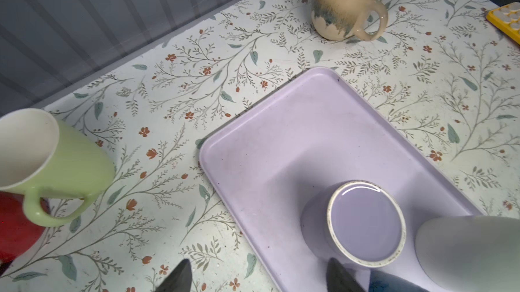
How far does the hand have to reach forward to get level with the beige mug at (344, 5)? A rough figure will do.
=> Approximately 31 cm.
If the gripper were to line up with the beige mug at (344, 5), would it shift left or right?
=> Right.
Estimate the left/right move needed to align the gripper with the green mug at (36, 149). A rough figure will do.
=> Left by 27 cm.
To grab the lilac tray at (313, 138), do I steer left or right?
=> Right.
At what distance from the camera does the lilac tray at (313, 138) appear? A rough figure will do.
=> Approximately 31 cm.
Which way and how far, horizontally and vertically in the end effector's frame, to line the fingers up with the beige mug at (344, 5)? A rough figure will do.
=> Right by 14 cm / up by 15 cm.
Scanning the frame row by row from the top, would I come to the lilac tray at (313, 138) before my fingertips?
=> Yes.
